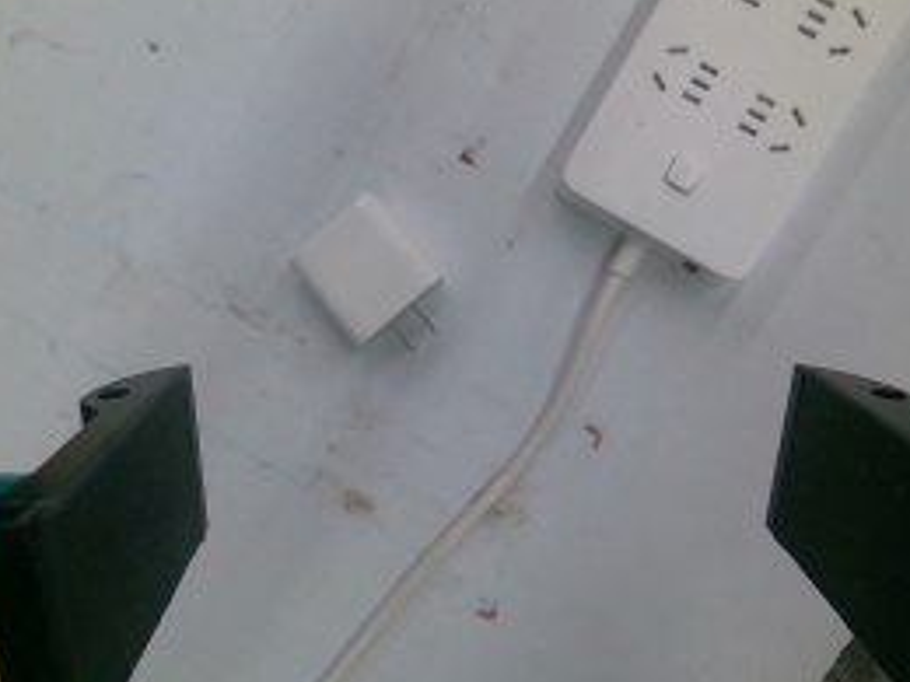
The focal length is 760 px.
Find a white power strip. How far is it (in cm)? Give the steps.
Location: (757, 57)
Edges: (644, 27), (830, 139)
Apparent size = √((830 - 644)² + (139 - 27)²) = 217 px
Real size ≈ 8.5 cm
Distance = focal length · real size / apparent size = 760 · 8.5 / 217 = 29.8 cm
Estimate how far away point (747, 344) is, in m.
0.332
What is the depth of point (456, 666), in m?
0.359
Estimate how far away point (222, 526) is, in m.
0.364
